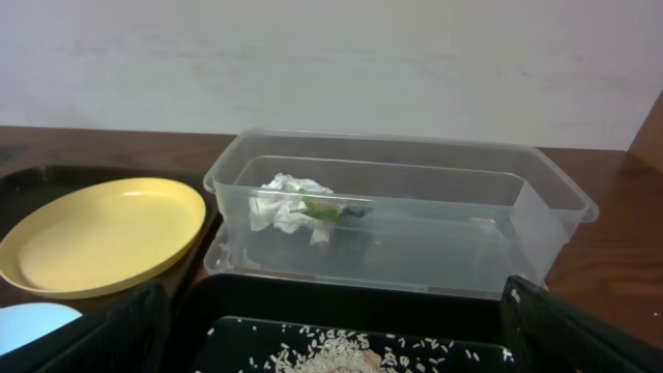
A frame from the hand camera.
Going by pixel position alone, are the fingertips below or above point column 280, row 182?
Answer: Below.
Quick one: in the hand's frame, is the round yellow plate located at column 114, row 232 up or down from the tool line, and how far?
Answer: Down 12.7 centimetres.
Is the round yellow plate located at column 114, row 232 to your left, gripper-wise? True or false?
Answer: True.
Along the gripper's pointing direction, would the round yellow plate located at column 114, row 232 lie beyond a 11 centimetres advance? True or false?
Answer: True.
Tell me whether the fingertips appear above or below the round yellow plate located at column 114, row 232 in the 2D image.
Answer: Below.
